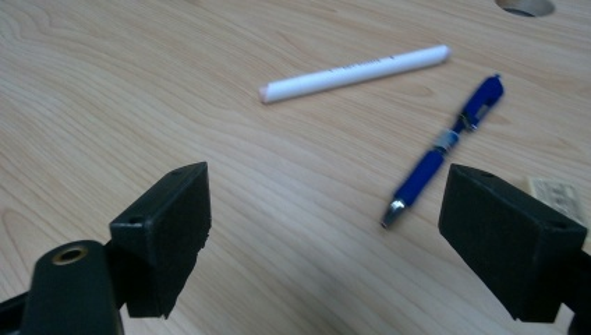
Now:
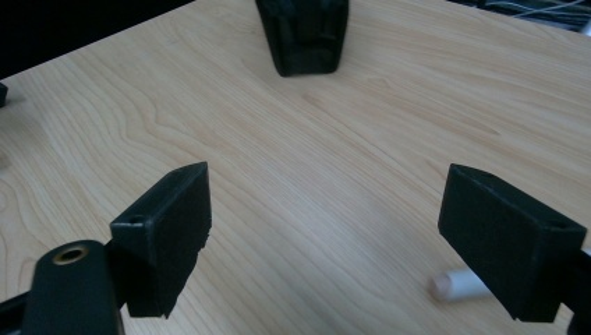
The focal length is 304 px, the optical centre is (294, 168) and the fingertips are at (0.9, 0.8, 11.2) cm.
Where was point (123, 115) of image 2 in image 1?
[16, 22]
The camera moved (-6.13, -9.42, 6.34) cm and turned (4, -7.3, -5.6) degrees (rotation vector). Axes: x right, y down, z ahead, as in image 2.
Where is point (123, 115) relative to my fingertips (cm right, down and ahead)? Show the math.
Match in image 1: (16, 22)
Lens distortion: small
Without the rotation = (16, 22) rotated by (-4, 7.3, 5.6) degrees = (99, 38)
Disparity in y = 38 - 115 = -77 px
Pixels from centre = 38 - 168 = -130 px
Depth = (focal length * move down - pixels from centre * move ahead) / disparity = (304 * (-9.42) - (-130) * 6.34) / (-77) = (-2863.68 - (-824.2)) / (-77) = -2039.48 / (-77) = 26.5 cm
Right of the camera ~ -15.1 cm
Down from the camera ~ -4.7 cm
Offset = (right, down, depth) - fingertips = (-15.1, -4.7, 26.5) - (0.9, 0.8, 11.2) = (-16.0, -5.5, 15.3) cm
Between the fingers? no
